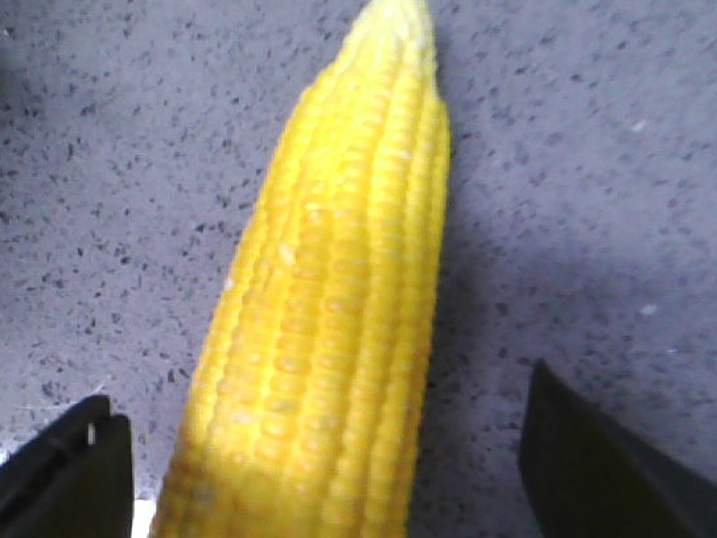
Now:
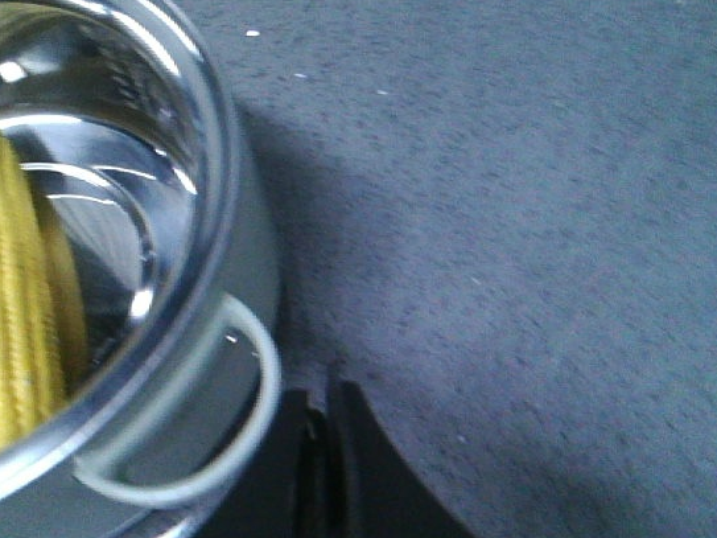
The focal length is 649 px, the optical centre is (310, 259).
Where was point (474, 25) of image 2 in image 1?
out of view
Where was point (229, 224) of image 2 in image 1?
out of view
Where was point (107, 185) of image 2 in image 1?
out of view
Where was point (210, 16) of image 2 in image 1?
out of view
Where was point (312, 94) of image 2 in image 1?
out of view
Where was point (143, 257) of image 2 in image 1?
out of view
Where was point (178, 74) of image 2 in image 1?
out of view
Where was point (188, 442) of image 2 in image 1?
out of view
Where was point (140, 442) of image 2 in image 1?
out of view
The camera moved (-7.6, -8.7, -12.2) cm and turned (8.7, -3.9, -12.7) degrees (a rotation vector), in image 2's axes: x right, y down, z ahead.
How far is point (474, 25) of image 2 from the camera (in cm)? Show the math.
Match in image 1: out of view, so can't triangulate
Depth ≈ 41.4 cm
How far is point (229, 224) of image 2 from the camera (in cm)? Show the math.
Match in image 1: out of view, so can't triangulate
Depth ≈ 20.8 cm
